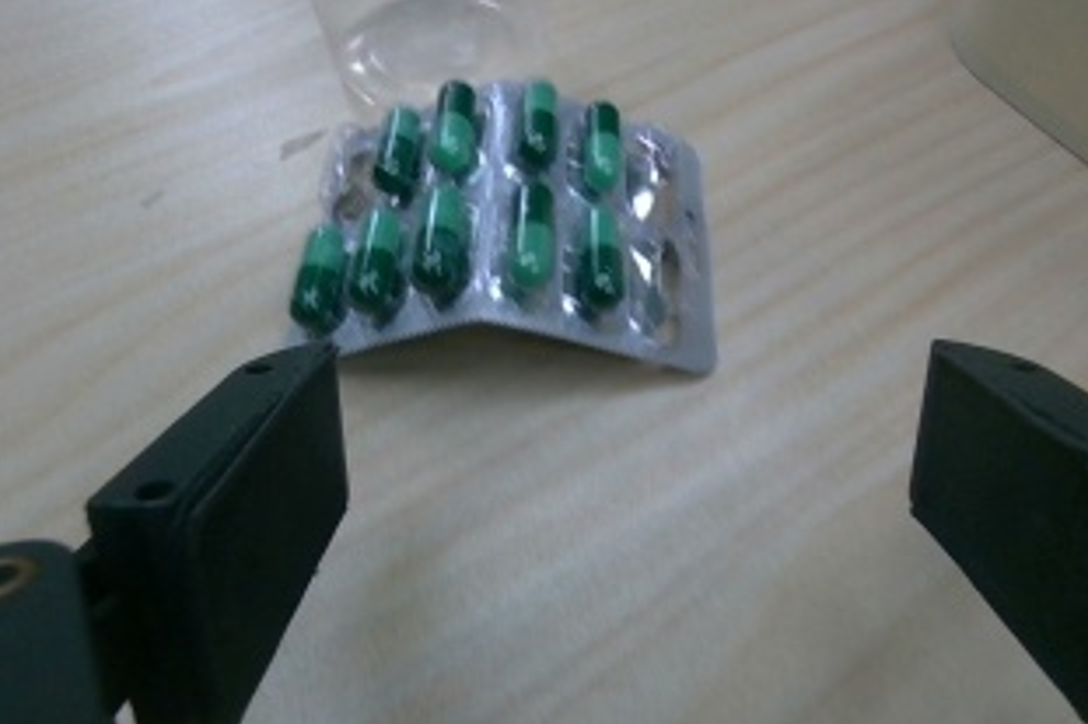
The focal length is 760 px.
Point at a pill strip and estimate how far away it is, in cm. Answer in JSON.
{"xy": [509, 229], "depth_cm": 13.0}
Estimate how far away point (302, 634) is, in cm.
11.1
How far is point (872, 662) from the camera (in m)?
0.11
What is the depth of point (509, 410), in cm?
13.1
